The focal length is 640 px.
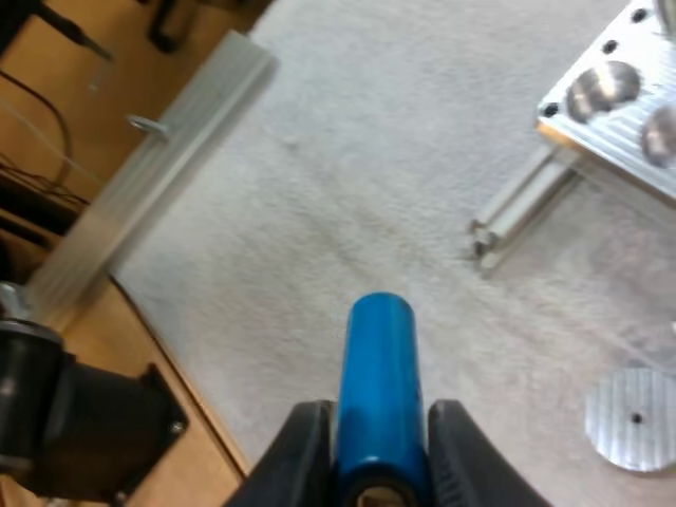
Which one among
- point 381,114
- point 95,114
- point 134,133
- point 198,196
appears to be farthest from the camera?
point 95,114

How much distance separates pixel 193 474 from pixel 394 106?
0.321m

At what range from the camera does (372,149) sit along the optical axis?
1.659 ft

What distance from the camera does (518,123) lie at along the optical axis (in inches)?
17.41

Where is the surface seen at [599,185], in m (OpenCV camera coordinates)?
(0.154, -0.048, 0.393)

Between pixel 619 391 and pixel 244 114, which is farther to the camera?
pixel 244 114

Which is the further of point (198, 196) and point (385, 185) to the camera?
point (198, 196)

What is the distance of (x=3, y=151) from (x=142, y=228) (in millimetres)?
2104

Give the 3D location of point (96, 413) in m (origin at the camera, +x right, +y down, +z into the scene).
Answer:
(-0.174, 0.105, 0.451)

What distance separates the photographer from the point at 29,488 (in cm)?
45.1

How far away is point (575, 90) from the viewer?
0.362 metres

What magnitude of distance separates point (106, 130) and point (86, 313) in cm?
167.2

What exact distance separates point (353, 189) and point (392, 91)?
0.292 ft

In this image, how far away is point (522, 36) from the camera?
46.8 cm

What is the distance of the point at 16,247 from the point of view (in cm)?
213.0

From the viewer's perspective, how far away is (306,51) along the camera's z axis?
599 millimetres

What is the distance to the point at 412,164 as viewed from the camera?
0.478 m

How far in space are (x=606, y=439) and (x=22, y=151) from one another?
95.67 inches

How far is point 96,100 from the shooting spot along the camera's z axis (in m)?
2.234

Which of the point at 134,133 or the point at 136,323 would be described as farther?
the point at 134,133

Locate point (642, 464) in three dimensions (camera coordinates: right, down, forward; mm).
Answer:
(136, 92, 298)

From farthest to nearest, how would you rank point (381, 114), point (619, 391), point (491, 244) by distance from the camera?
1. point (381, 114)
2. point (491, 244)
3. point (619, 391)

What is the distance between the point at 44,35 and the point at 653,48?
2.808m
